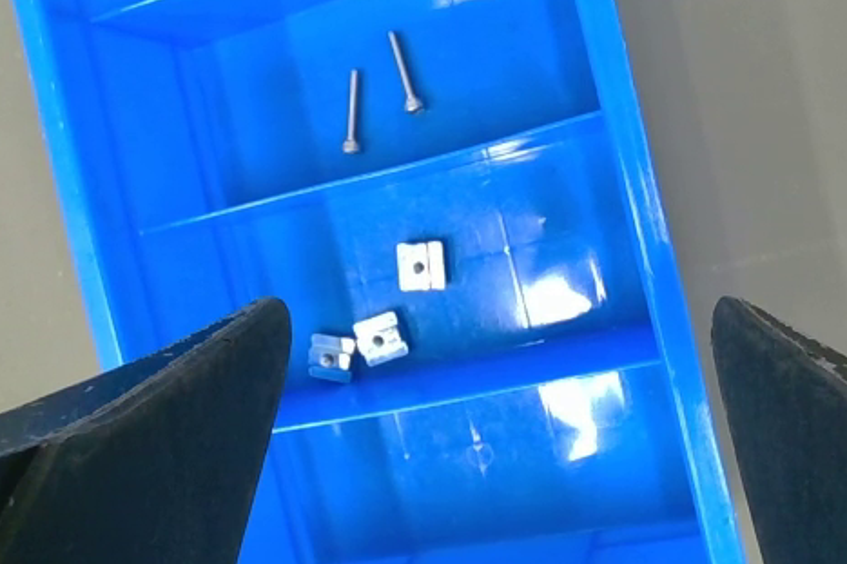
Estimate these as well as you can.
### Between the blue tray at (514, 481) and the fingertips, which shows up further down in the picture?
The blue tray at (514, 481) is further down in the picture.

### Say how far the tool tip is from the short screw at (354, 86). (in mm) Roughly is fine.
Around 182 mm to the short screw at (354, 86).

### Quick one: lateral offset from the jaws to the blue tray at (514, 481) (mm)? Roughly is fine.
Close to 3 mm to the right.

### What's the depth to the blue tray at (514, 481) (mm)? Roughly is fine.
The depth is 302 mm.

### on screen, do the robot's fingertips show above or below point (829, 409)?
In the picture, the robot's fingertips are above point (829, 409).

